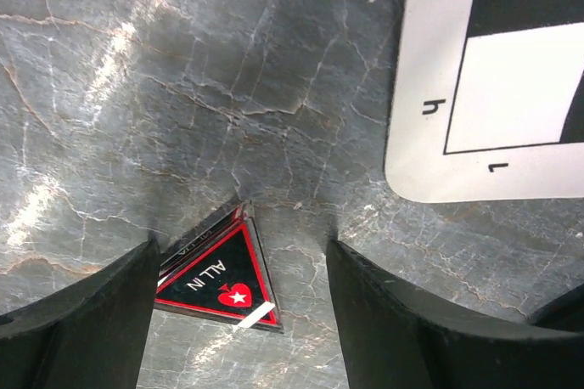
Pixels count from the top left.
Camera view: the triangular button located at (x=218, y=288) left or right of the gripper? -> Left
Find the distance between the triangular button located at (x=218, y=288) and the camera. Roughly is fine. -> Approximately 6 in
